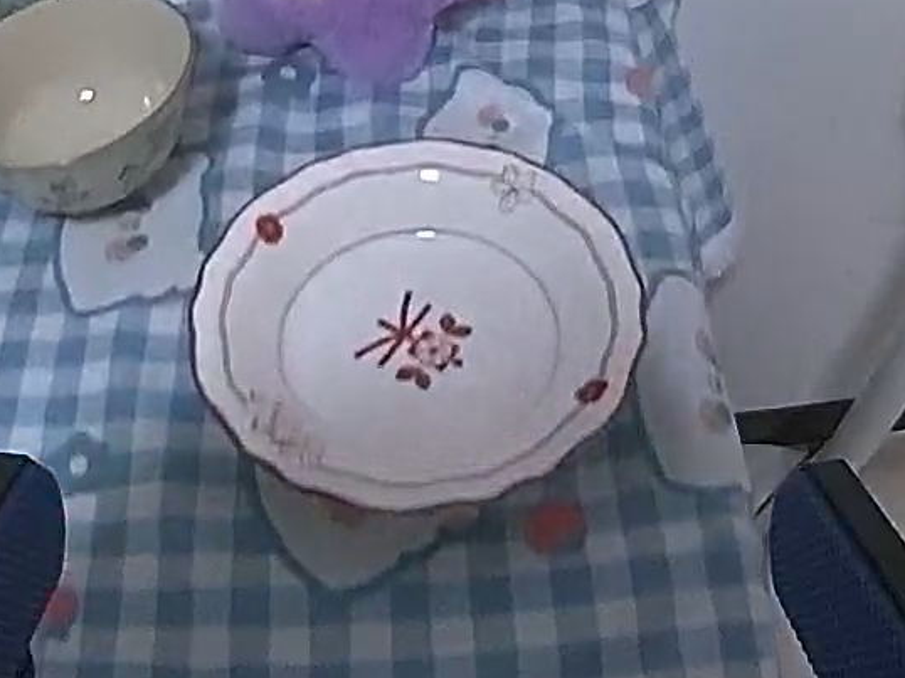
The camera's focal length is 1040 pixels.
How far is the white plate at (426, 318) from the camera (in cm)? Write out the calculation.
Real size ~ 17.5 cm
Opposite edges: (196, 358), (642, 292)
Size in the image = sqrt((642 - 196)**2 + (358 - 292)**2) = 451 px
Distance = focal length * real size / size in the image = 1040 * 17.5 / 451 = 40.4 cm
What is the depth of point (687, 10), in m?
0.664
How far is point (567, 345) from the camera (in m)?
0.405
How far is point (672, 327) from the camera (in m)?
0.416
